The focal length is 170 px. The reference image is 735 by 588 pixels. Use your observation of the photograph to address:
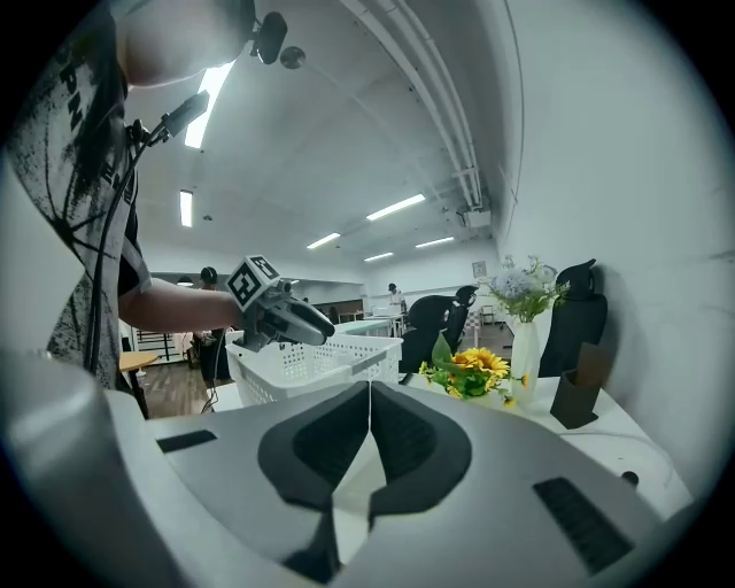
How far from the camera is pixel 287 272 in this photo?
5.05 metres

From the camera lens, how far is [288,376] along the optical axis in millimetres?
460

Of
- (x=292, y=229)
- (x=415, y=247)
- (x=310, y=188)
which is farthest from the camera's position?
(x=415, y=247)

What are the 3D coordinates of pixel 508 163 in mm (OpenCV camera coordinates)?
(1596, -1511, 1372)

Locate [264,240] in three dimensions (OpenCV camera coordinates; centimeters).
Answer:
(-318.1, -167.2, 470.0)

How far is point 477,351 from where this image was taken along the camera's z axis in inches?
13.28

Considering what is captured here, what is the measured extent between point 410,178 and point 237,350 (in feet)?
13.28

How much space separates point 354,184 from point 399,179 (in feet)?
3.16

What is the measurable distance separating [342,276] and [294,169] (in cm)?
375.0

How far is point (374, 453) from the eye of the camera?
25.4 cm

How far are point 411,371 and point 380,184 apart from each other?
384.2 cm

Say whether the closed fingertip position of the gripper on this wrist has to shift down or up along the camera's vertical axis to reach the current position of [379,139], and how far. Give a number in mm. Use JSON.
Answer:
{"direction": "up", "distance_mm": 2605}

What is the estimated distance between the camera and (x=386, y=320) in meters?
3.28

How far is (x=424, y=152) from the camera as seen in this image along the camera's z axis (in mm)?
2424

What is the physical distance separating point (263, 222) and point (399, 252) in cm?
448.6

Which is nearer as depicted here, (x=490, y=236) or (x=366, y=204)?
(x=366, y=204)

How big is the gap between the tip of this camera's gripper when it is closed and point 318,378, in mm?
88

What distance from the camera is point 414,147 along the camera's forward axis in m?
2.33

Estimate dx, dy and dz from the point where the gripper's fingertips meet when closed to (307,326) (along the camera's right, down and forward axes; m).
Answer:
(-0.092, -0.002, 0.161)

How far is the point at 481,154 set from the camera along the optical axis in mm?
2189

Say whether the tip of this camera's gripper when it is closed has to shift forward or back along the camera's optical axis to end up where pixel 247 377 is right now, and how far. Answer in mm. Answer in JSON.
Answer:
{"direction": "forward", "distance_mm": 122}

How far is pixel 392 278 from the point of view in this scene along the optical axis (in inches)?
234.96

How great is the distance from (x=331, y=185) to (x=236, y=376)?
4.01 metres

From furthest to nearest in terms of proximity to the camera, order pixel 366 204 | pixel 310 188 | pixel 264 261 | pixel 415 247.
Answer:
1. pixel 415 247
2. pixel 366 204
3. pixel 310 188
4. pixel 264 261

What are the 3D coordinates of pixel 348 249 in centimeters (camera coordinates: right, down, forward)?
(-77.6, -173.3, 644.0)

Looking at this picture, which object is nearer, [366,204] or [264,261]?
[264,261]

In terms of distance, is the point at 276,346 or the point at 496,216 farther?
the point at 496,216
